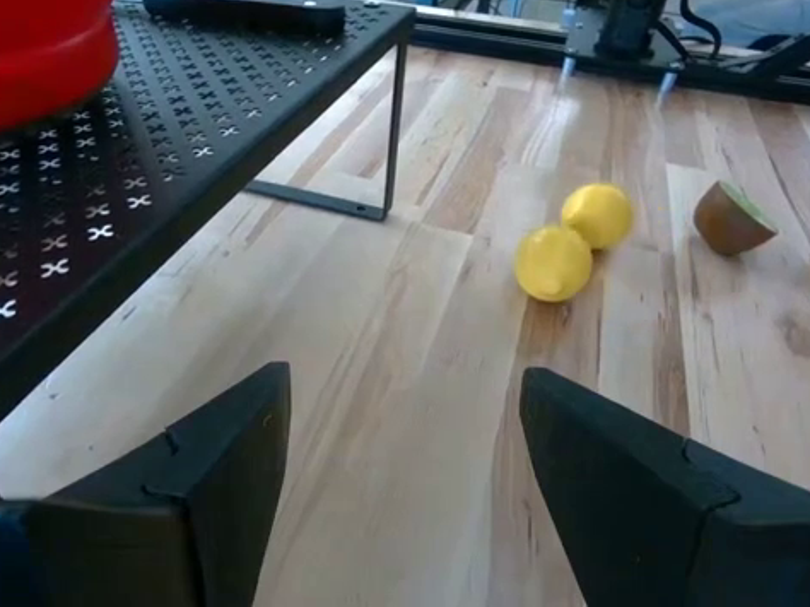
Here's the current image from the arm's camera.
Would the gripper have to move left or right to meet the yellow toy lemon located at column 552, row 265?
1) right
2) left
1)
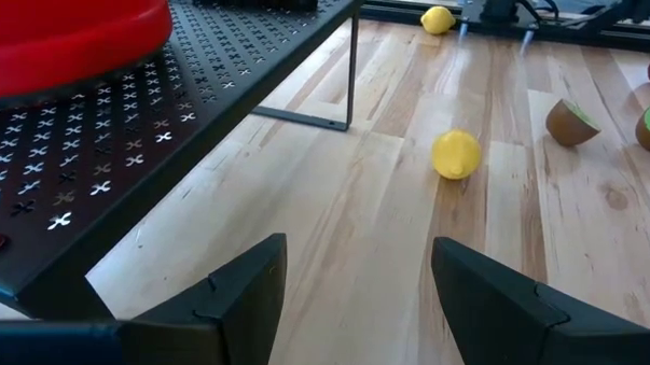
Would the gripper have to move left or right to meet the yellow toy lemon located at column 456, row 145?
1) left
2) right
2)
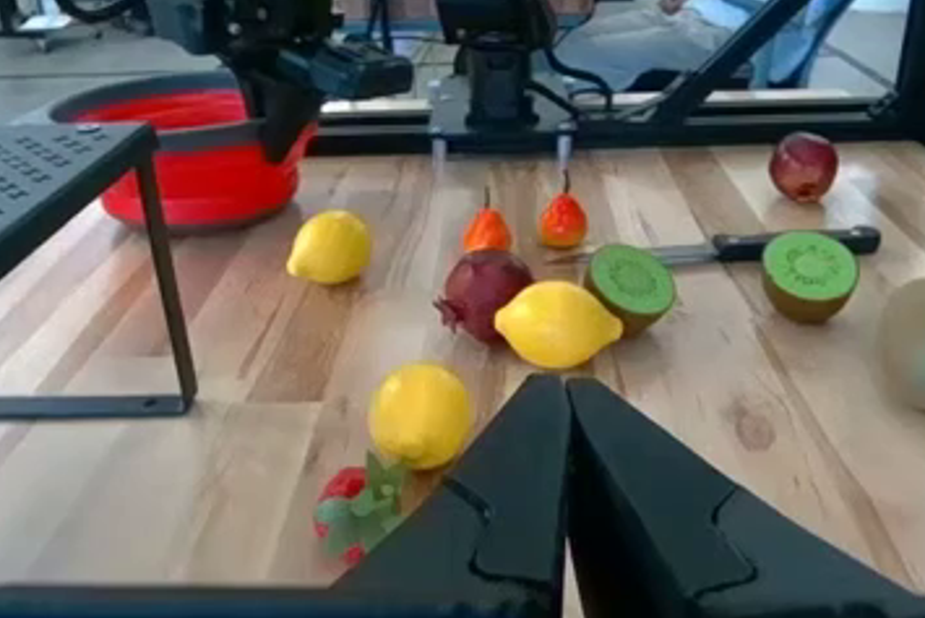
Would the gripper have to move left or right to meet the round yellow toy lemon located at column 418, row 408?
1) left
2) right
1)
